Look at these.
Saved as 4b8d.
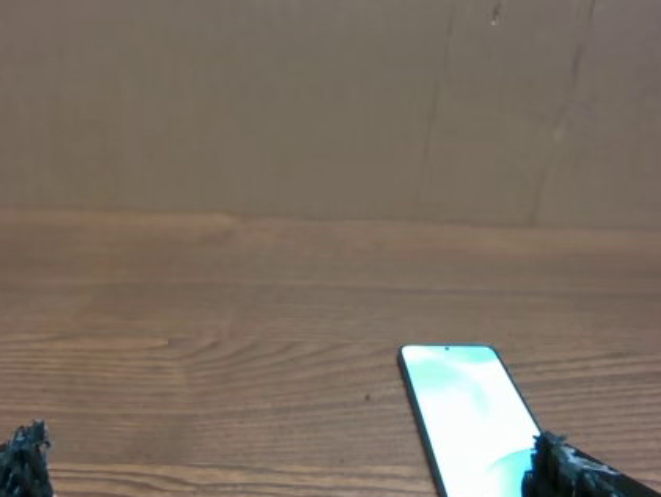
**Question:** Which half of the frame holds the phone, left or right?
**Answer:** Right

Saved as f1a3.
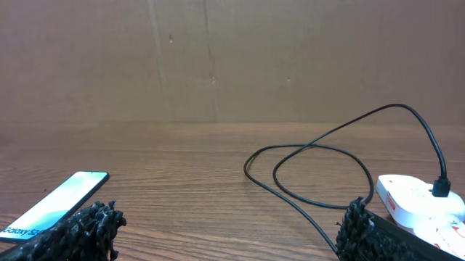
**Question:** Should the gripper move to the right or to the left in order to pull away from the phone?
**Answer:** Right

